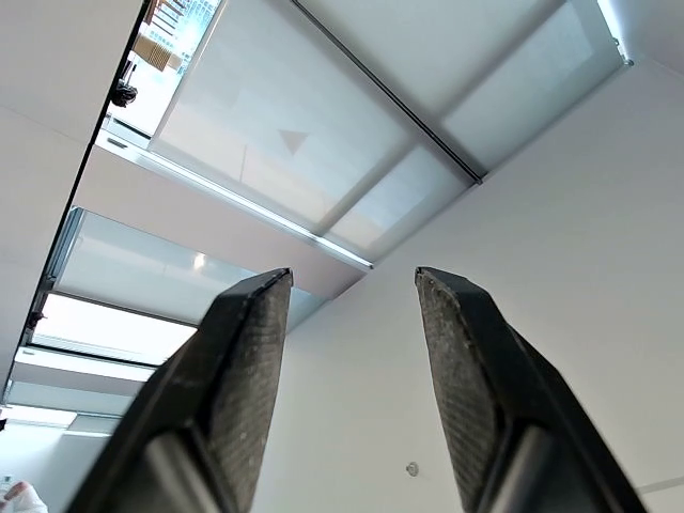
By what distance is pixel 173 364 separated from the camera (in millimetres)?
61

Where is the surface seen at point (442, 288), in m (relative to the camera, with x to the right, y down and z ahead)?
(0.023, 0.004, 0.076)

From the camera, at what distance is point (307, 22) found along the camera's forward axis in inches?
42.02

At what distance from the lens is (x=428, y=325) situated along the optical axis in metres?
0.091

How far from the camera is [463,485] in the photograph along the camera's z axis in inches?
2.87

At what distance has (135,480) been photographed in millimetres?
48

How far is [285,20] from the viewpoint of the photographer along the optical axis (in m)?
1.061

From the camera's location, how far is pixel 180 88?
117.5 centimetres

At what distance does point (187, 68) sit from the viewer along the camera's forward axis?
1136 mm

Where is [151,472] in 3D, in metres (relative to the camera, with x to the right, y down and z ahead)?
(-0.030, 0.032, 0.051)

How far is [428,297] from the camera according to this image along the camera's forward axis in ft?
0.291

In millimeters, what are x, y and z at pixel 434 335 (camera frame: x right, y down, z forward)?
(23, 17, 84)
